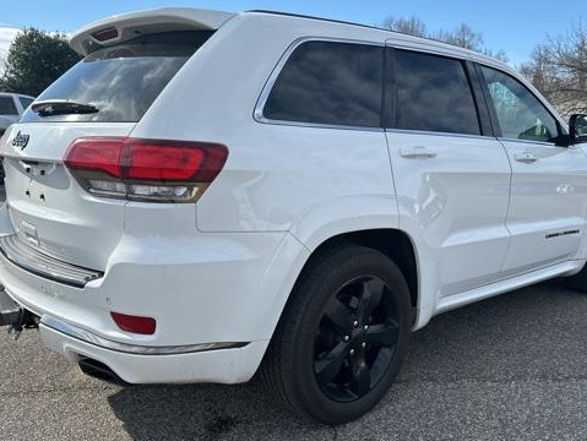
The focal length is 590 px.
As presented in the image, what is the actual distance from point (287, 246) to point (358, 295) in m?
0.61

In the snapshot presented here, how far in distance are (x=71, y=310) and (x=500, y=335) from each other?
293cm

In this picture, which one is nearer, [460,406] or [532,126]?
[460,406]

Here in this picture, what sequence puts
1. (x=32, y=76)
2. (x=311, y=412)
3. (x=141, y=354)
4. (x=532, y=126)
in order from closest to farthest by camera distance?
(x=141, y=354) → (x=311, y=412) → (x=532, y=126) → (x=32, y=76)

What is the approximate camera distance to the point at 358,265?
2.75m

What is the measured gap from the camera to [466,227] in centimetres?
338

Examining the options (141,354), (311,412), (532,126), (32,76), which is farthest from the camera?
(32,76)

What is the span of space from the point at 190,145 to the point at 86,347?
0.92 m

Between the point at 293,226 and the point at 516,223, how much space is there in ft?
6.51

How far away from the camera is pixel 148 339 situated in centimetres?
230

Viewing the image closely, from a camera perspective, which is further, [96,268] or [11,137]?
[11,137]

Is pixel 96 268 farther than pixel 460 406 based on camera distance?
No

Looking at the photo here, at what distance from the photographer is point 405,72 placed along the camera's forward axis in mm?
3224

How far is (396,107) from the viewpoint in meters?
3.08

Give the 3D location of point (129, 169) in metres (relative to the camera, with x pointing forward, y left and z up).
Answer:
(2.25, 0.61, 0.19)

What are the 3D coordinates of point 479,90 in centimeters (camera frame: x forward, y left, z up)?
(370, -117, 82)

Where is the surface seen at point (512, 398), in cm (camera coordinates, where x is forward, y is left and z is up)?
(314, -120, -98)

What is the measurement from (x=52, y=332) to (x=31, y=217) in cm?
62

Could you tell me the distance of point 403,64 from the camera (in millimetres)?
3227

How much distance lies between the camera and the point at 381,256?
9.44ft

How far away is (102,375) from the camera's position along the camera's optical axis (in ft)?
8.13

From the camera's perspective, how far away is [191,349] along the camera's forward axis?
235cm

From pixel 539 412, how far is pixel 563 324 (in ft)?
5.13
